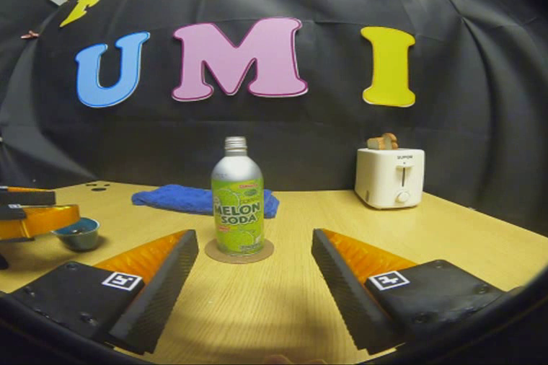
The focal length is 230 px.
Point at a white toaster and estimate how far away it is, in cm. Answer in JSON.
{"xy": [389, 168], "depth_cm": 46.1}
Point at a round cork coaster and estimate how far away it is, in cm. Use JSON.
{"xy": [264, 253], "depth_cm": 30.8}
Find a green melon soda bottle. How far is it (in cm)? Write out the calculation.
Location: (236, 172)
Edge pixels: (213, 197), (263, 194)
Size in pixels = sqrt((263 - 213)^2 + (197 - 194)^2) = 50 px
Actual size: about 6.6 cm
Distance from the camera = focal length * actual size / size in pixels = 230 * 6.6 / 50 = 30.4 cm
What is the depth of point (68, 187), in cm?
61.4
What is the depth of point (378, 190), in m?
0.477
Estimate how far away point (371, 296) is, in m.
0.064
